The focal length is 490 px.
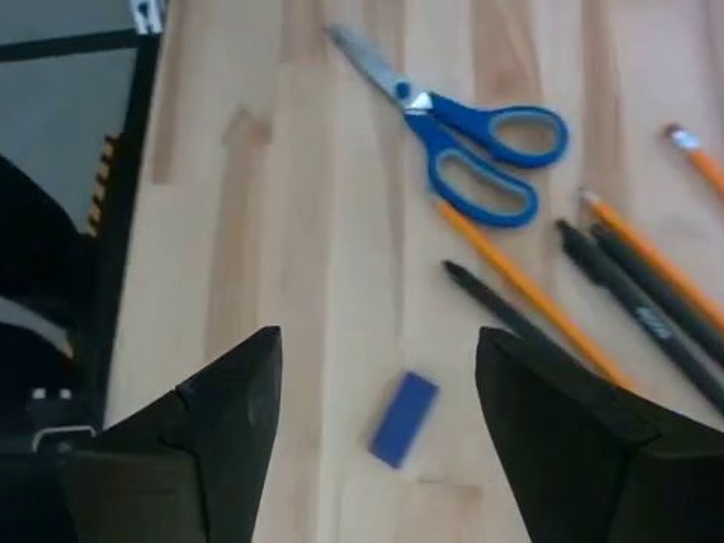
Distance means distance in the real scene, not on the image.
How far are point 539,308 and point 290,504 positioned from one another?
176 mm

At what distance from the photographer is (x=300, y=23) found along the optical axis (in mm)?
350

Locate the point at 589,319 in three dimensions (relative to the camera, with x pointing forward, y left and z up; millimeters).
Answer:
(272, -123, -26)

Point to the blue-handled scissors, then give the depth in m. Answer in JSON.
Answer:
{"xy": [456, 115], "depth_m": 0.303}

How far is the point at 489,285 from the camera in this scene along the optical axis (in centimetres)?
28.5

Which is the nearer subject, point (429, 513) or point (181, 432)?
point (181, 432)

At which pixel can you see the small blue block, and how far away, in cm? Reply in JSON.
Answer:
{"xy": [403, 418], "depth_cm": 27.2}

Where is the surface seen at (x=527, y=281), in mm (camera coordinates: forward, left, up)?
(277, -92, -5)

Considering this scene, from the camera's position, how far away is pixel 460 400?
0.892ft

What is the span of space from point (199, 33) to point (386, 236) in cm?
21.9

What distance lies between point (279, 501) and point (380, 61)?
0.281 metres

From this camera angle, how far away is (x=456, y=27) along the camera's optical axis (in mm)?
329

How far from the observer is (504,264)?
0.922ft

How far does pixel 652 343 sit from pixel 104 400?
321 millimetres

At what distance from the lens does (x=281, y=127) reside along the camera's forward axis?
0.332 meters

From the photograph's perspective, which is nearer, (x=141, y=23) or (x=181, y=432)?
(x=181, y=432)

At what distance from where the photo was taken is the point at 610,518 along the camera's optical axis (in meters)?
0.063

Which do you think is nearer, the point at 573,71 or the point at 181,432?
the point at 181,432

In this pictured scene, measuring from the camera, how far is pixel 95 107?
361 mm
